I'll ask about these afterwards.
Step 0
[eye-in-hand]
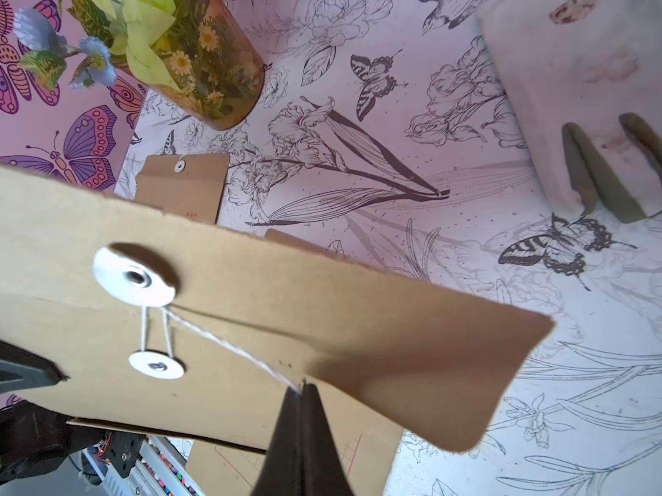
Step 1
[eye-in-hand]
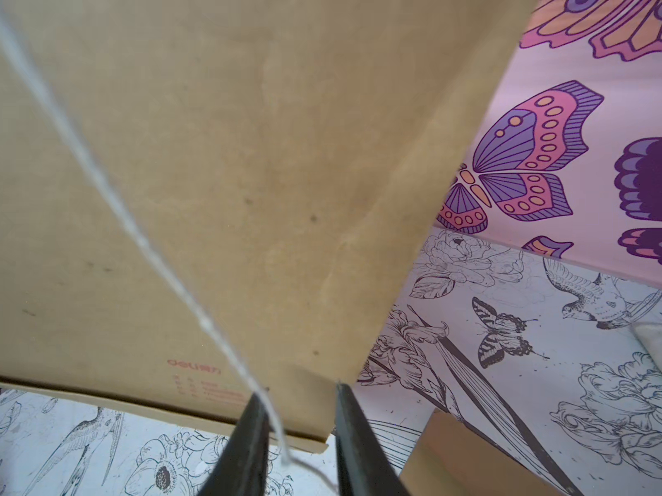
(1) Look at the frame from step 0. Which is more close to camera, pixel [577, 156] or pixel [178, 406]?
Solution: pixel [178, 406]
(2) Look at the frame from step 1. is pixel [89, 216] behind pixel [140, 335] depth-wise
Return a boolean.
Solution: False
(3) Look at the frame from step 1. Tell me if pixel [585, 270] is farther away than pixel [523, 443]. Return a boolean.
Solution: True
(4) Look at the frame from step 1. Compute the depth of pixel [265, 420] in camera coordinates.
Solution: It's roughly 9 cm from the lens.
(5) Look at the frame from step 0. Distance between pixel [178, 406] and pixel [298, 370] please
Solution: I get 11 cm.
